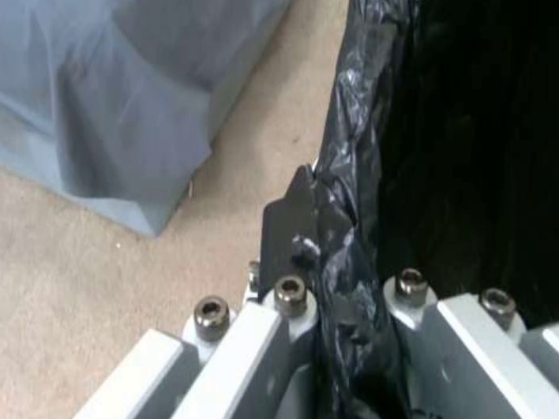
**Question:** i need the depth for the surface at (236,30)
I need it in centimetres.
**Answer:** Looks like 53.1 centimetres.

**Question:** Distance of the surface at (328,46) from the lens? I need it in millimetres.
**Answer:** About 716 millimetres from the camera.

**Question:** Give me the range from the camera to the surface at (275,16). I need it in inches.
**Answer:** The depth is 25.3 inches.

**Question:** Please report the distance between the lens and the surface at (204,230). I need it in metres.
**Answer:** About 0.572 metres from the camera.

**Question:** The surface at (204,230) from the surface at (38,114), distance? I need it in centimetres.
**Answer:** My estimate is 24.2 centimetres.

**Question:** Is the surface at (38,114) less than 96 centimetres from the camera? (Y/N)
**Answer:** Y

